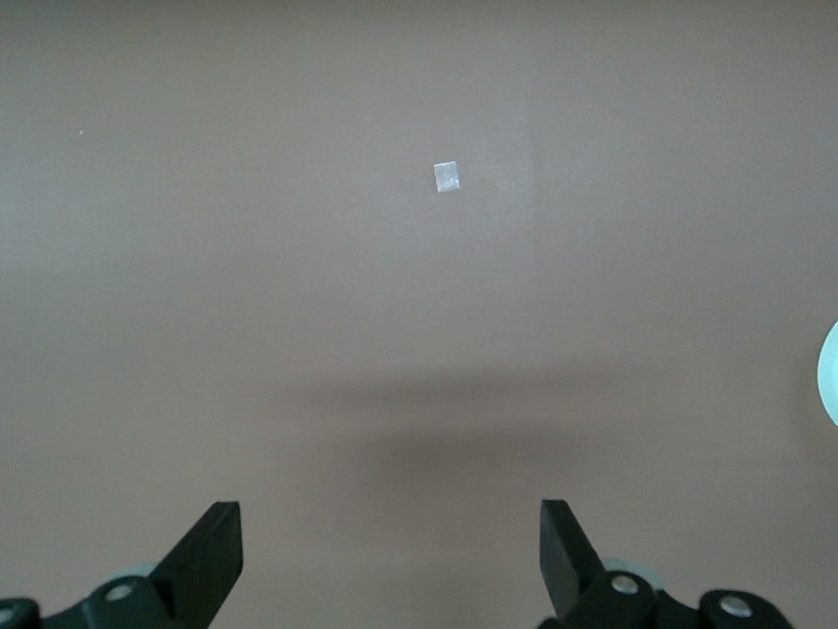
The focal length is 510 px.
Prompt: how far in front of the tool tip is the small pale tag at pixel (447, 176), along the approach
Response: 0.397 m

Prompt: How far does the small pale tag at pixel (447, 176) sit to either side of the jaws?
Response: 0.035 m to the right

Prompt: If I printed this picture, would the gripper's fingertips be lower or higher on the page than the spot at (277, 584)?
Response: higher

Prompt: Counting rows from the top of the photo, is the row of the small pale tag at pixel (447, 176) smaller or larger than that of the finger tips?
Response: smaller

